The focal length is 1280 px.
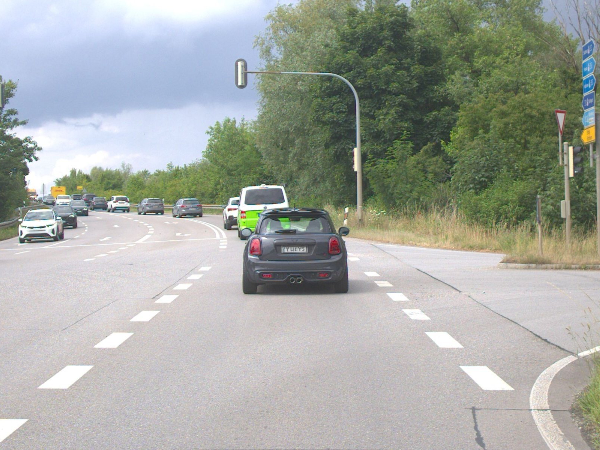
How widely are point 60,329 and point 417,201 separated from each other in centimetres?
3232

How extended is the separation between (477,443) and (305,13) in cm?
6472

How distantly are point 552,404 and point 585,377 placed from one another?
1.62 metres

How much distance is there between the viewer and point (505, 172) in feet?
139

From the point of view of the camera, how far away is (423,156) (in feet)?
172

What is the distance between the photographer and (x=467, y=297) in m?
20.0

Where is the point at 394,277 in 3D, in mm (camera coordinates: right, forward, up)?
(1842, 25138, -1025)

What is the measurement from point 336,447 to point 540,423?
5.59 feet

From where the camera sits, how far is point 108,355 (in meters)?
12.9

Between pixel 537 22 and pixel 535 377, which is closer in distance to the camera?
pixel 535 377

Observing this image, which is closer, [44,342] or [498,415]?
[498,415]

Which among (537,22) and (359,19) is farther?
(537,22)

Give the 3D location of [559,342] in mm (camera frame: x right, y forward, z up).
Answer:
(2856, 14177, -1286)

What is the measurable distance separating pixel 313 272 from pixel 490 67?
40.8 meters

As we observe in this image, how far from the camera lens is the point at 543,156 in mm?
45699

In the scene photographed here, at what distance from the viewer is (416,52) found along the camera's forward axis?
6115cm

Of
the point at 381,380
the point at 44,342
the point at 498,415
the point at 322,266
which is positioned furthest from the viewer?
the point at 322,266

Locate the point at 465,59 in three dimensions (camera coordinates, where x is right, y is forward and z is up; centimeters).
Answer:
(760, 5922, 757)

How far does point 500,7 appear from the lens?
232 ft

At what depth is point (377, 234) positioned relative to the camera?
42.9 m

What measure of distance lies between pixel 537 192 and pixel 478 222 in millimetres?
2144

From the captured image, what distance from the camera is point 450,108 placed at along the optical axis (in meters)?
60.1

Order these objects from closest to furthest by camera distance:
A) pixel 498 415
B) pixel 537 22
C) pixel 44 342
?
pixel 498 415 < pixel 44 342 < pixel 537 22
